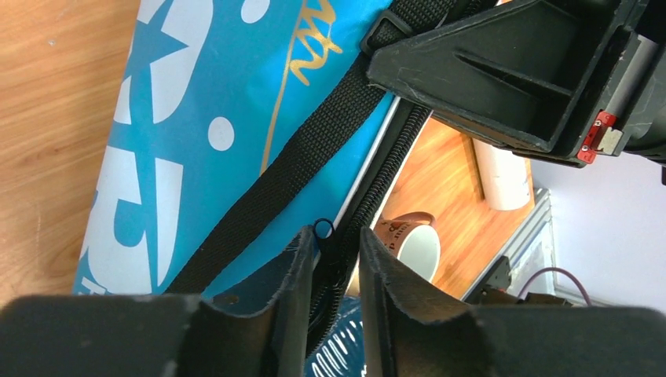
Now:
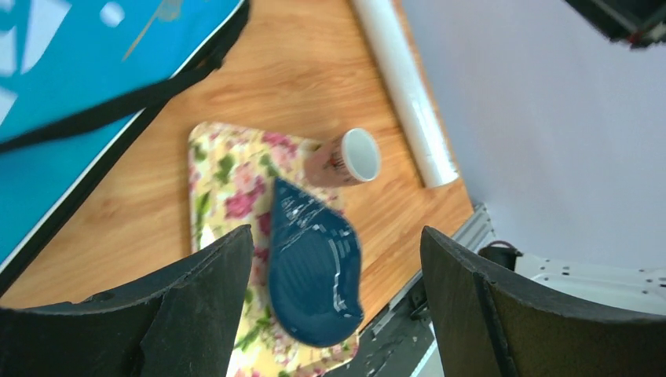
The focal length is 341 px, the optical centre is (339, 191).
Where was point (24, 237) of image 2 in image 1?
out of view
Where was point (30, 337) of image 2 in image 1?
on the gripper
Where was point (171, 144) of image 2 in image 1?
hidden
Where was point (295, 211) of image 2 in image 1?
hidden
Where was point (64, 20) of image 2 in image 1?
out of view
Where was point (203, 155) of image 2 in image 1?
hidden
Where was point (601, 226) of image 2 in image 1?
out of view
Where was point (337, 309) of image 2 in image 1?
out of view
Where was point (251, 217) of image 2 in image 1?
hidden
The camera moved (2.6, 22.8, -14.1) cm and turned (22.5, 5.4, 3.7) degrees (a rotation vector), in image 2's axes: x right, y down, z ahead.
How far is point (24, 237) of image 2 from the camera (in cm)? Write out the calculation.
Same point in image 1: out of view, so can't triangulate
Depth ≈ 24.2 cm
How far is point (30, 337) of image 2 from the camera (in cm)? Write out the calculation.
Same point in image 1: it moves with the camera, so can't triangulate
Depth ≈ 4.5 cm
